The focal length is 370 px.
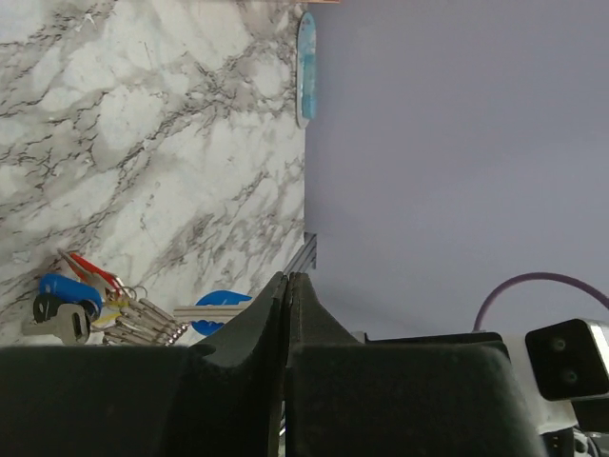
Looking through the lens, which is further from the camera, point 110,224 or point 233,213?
point 233,213

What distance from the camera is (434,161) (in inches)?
24.78

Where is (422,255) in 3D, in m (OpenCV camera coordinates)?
(0.222, 0.042, 0.719)

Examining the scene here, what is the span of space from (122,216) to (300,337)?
251 millimetres

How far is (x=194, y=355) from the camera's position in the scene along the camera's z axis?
0.114ft

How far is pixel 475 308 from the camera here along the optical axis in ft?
2.39

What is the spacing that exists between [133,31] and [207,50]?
94 mm

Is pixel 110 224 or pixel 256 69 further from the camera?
pixel 256 69

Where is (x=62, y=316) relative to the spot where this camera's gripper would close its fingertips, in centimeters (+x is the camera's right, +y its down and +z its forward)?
(-14.2, 3.2, 7.4)

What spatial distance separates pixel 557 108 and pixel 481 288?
33.4 cm

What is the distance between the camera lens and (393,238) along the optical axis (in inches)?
28.60

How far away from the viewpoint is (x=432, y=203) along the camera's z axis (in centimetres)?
66.4

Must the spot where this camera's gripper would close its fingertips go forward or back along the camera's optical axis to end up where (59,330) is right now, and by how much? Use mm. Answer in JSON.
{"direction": "forward", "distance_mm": 76}

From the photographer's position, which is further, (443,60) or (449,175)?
(449,175)

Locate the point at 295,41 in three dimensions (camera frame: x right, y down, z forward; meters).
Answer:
(-0.018, -0.275, 0.531)

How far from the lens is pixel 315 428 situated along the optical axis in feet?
0.10

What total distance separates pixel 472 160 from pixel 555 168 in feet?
0.39

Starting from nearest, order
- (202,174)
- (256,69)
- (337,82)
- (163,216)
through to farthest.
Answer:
(163,216) < (202,174) < (256,69) < (337,82)

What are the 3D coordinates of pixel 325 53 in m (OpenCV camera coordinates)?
(0.029, -0.295, 0.610)

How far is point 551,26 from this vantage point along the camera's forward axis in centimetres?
49.1

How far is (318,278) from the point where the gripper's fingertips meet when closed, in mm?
703

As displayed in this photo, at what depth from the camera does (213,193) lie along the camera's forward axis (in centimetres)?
40.5

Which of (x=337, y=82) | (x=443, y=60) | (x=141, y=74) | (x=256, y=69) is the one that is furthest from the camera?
(x=337, y=82)

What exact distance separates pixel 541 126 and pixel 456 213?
18.6 cm

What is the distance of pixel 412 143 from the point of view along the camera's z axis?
24.75 inches

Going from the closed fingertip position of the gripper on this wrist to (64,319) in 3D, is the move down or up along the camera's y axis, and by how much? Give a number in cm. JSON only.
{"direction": "down", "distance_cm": 3.3}

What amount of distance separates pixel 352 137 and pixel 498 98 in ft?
0.77
